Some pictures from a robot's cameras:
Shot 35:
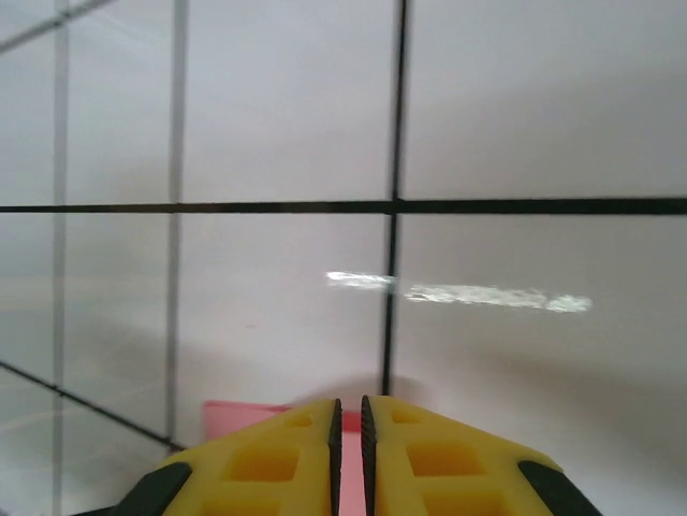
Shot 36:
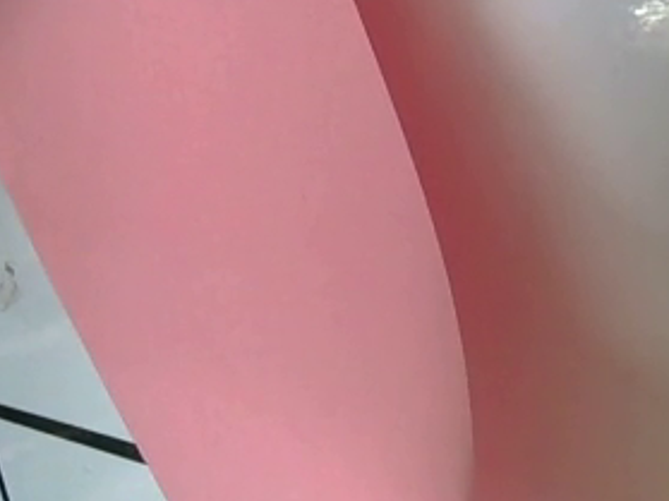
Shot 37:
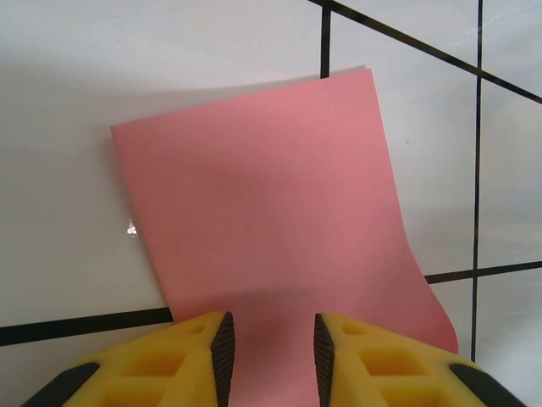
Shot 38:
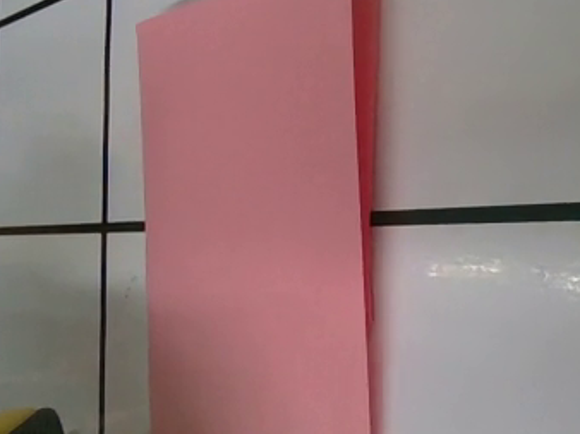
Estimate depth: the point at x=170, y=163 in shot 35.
17.6 centimetres
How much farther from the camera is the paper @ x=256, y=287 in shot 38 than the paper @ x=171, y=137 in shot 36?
7.9 centimetres
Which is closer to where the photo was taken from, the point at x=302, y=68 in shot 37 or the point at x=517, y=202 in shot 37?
The point at x=302, y=68 in shot 37
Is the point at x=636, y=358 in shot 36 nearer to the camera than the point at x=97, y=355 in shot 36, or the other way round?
The point at x=636, y=358 in shot 36
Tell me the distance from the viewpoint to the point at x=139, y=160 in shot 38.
25.3 centimetres
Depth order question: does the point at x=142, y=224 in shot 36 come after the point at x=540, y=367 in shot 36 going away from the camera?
Yes
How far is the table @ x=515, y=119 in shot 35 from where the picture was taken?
10.4 centimetres
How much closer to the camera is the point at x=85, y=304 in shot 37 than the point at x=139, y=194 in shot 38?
17.5 centimetres
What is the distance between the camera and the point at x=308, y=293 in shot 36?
11.8 centimetres
